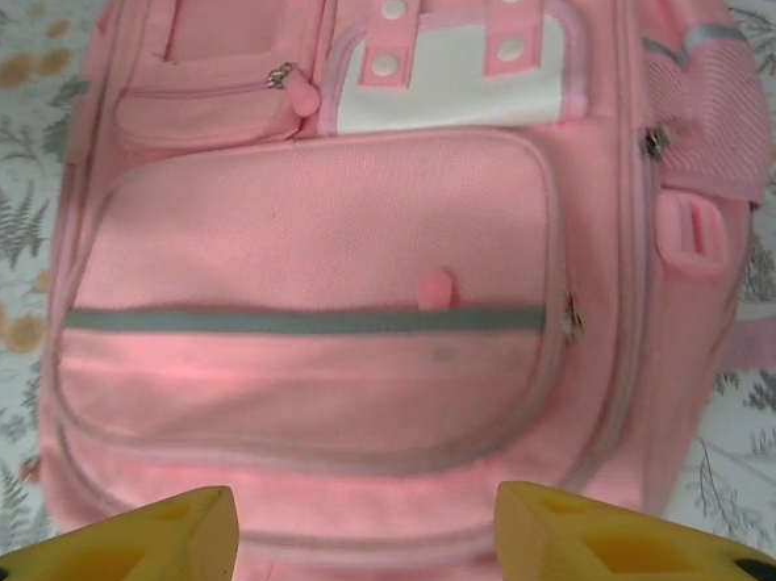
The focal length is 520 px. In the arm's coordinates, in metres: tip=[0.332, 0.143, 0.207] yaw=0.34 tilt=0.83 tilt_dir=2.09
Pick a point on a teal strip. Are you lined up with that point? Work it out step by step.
Teal strip: pixel (522, 318)
Spot straight below the gripper: (417, 509)
Gap right in the image ≈ 0.042 m
Gap up in the image ≈ 0.062 m
Image right, in the arm's axes = (cos(yaw), sin(yaw)) = (cos(0.34), sin(0.34)) = (0.943, 0.333)
Image up, in the arm's axes = (-sin(yaw), cos(yaw)) = (-0.333, 0.943)
Move = gap right * image right + gap up * image up = 0.042 * (0.943, 0.333) + 0.062 * (-0.333, 0.943) = (0.019, 0.072) m
Goal = tip + move = (0.332, 0.143) + (0.019, 0.072) = (0.351, 0.215) m
Length of the move = sqrt(0.019^2 + 0.072^2) = 0.074 m
Lined up (within 0.02 m)? 0.074 >= 0.02, so no
